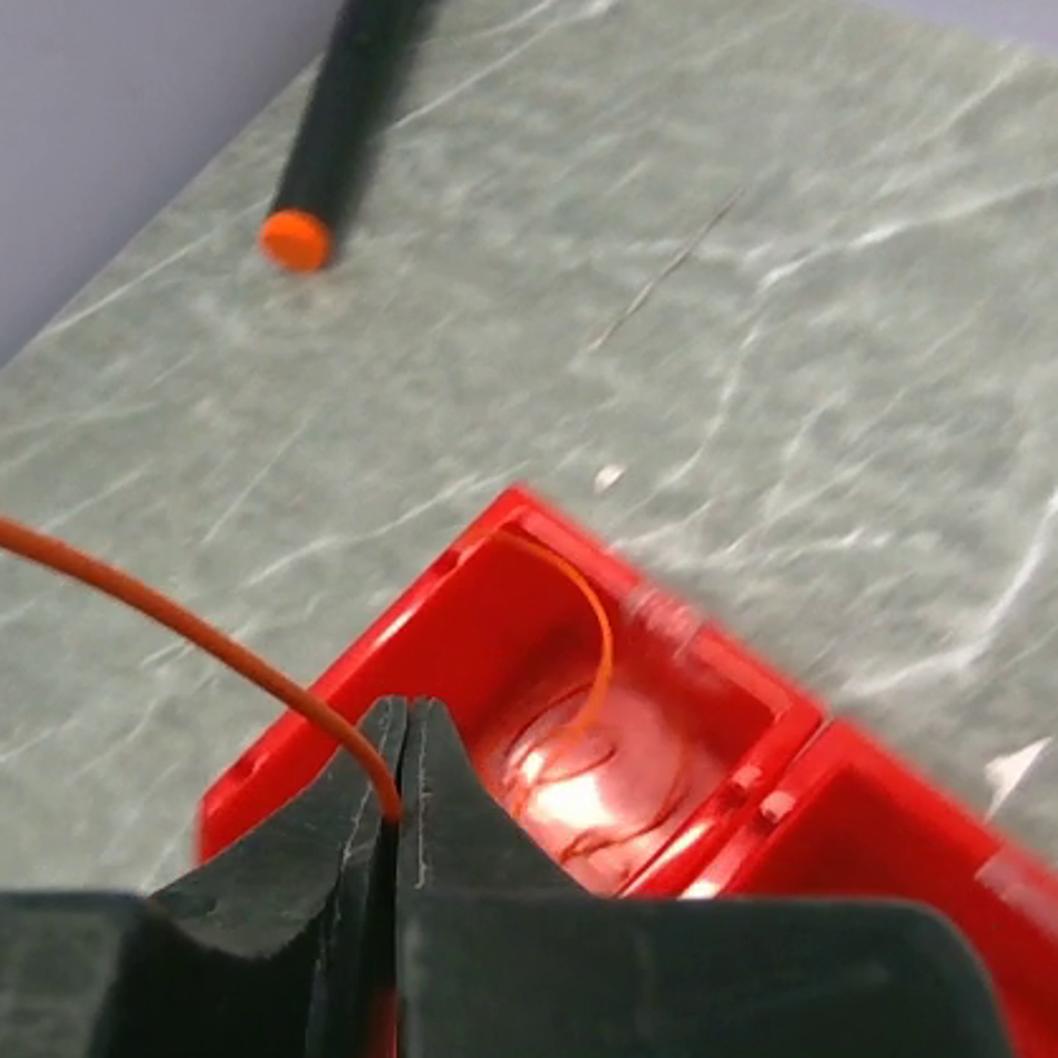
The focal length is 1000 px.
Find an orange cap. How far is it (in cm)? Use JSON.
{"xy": [294, 238], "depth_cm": 48.1}
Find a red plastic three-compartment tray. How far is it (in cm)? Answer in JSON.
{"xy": [811, 809], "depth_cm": 25.2}
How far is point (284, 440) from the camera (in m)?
0.458
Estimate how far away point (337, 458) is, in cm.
44.4
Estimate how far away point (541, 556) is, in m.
0.318
